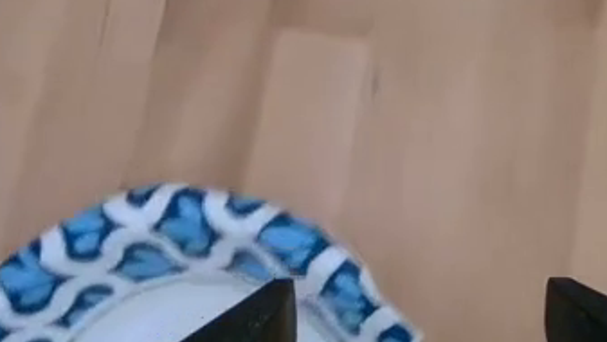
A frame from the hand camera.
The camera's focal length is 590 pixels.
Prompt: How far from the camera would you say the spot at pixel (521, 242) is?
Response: About 22.2 cm

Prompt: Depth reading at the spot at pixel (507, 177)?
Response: About 22.8 cm

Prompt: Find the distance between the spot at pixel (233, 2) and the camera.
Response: About 26.2 cm

